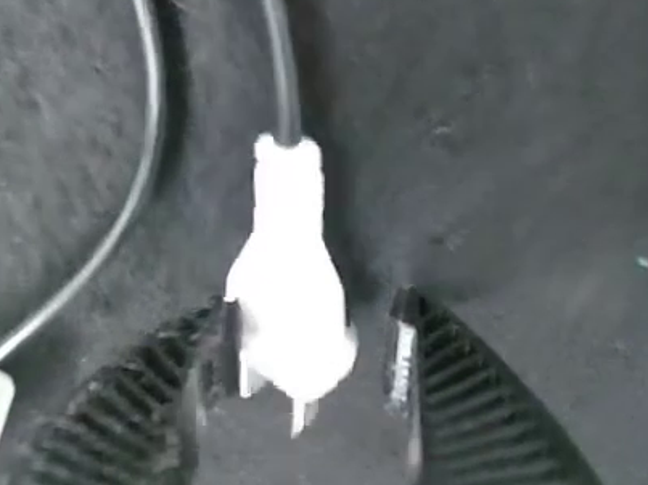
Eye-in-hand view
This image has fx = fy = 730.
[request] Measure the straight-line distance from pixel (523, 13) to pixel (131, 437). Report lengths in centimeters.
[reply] They're about 7.6 cm apart.
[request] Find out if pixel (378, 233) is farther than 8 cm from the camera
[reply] Yes.
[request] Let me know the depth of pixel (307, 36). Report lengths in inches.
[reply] Close to 3.9 in.
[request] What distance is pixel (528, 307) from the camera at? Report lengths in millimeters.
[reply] About 130 mm from the camera.
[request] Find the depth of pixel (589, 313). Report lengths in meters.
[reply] I'd estimate 0.131 m.
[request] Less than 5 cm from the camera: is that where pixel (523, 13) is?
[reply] No.
